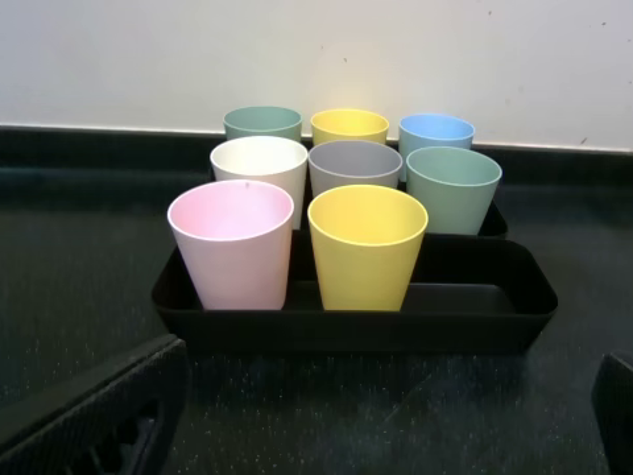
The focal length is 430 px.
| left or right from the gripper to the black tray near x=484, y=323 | right |
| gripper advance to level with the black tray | 15.3 cm |
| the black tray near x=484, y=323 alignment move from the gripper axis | 6.4 cm right; 9.6 cm down |
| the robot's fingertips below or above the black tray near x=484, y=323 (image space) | below |
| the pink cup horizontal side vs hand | left |
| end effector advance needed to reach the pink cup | 13.4 cm |
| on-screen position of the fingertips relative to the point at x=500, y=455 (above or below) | above |
